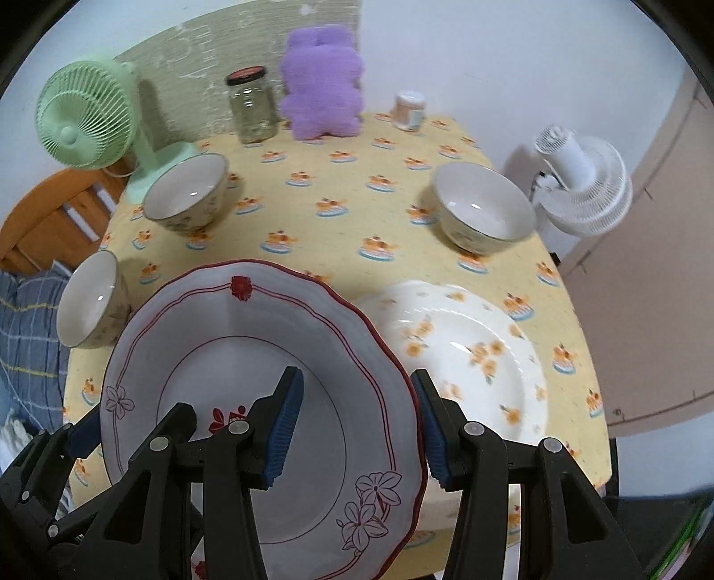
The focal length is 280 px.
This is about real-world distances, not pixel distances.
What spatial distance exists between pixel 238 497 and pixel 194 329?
103 mm

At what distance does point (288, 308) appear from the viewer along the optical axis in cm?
12.3

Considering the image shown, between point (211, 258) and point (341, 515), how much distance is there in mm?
306

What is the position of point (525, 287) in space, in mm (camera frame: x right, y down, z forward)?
(209, -23, 289)

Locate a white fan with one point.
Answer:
(585,188)

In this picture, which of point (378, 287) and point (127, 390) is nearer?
point (127, 390)

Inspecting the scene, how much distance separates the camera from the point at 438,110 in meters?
0.47

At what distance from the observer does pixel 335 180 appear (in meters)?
0.36

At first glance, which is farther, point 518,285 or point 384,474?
point 518,285

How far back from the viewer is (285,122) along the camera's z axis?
450mm

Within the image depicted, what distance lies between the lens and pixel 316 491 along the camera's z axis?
4.31 inches

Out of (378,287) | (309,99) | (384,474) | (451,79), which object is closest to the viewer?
(384,474)

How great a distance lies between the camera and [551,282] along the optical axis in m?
0.29

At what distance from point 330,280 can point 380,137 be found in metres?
0.31

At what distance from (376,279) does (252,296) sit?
180 millimetres

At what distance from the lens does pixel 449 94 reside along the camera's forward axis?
0.43 metres

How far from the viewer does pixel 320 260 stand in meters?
0.30

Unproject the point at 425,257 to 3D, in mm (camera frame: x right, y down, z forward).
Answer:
(80, -55, 303)
